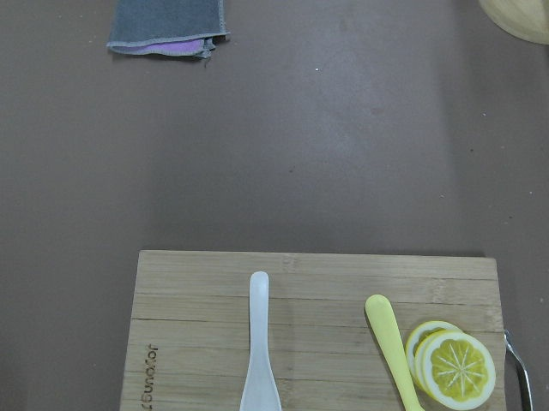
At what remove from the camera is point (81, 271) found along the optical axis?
0.391 metres

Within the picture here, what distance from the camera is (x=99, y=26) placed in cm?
46.9

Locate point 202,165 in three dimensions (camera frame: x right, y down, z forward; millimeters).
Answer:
(-76, -40, 415)

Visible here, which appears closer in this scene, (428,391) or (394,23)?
(428,391)

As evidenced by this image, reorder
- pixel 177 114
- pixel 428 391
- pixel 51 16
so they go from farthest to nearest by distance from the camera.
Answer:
1. pixel 51 16
2. pixel 177 114
3. pixel 428 391

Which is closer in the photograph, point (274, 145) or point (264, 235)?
point (264, 235)

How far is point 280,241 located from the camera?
1.273 feet

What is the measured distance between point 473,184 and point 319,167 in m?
0.153

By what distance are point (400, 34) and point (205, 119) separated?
0.781ft

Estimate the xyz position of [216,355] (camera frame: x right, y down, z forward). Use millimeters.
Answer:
(-52, 133, 347)

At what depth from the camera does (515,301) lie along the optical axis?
36.1 centimetres

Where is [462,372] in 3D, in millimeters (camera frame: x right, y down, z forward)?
(150, 136, 318)

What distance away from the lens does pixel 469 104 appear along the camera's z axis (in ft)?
1.370

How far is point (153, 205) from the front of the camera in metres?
0.406

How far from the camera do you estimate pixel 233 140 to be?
0.421 meters

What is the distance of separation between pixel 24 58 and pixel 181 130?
216 mm

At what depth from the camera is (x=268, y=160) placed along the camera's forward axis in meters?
0.413

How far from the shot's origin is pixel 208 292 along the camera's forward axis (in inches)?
14.26

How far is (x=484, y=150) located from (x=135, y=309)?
14.73 inches

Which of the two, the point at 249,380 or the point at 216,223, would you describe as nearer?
the point at 249,380

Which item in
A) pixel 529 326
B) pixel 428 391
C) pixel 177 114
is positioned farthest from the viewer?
pixel 177 114

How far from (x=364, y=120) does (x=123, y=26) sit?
29.5 centimetres

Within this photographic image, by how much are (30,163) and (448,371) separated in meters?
0.453
